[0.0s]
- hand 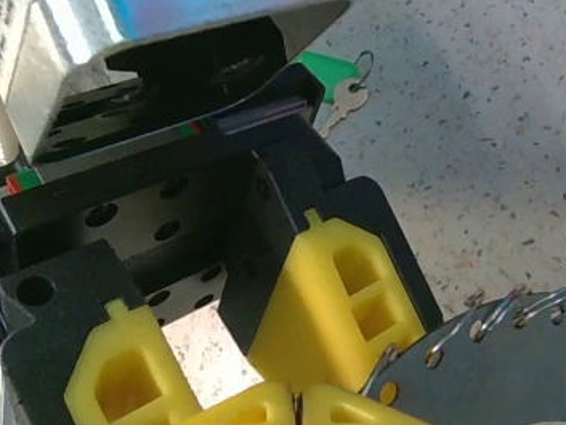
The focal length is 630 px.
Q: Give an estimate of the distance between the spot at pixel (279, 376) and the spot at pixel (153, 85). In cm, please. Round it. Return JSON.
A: {"value_cm": 9}
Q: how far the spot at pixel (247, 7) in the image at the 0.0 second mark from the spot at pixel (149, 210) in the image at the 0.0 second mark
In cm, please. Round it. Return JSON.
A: {"value_cm": 6}
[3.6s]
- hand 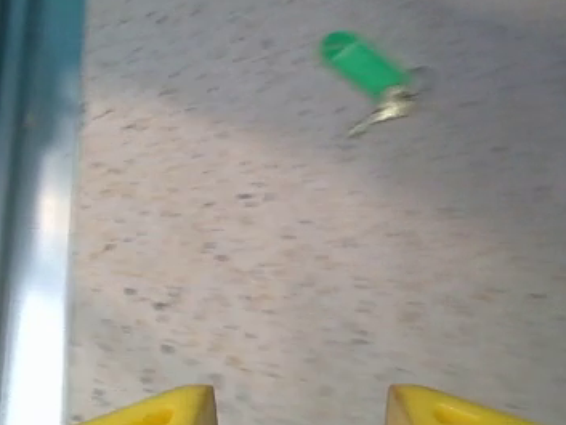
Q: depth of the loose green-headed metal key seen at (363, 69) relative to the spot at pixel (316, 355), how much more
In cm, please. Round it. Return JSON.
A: {"value_cm": 6}
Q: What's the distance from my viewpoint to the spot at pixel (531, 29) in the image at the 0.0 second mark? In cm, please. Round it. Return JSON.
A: {"value_cm": 27}
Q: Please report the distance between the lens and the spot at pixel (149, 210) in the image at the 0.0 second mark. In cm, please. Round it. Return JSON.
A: {"value_cm": 13}
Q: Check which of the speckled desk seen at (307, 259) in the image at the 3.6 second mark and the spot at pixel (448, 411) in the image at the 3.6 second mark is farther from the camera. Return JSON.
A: {"value": "speckled desk seen at (307, 259) in the image at the 3.6 second mark"}
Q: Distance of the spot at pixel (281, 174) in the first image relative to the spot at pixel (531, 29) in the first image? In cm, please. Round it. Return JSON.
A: {"value_cm": 18}
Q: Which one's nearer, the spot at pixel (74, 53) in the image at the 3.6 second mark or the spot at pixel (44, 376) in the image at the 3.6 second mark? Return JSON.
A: {"value": "spot at pixel (44, 376) in the image at the 3.6 second mark"}
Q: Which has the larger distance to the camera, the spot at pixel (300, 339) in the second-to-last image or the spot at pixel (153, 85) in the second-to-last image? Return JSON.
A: {"value": "spot at pixel (300, 339) in the second-to-last image"}
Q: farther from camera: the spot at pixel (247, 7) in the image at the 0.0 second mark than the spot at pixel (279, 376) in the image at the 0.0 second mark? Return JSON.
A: {"value": false}
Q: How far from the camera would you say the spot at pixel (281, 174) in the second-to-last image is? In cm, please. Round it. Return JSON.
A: {"value_cm": 14}
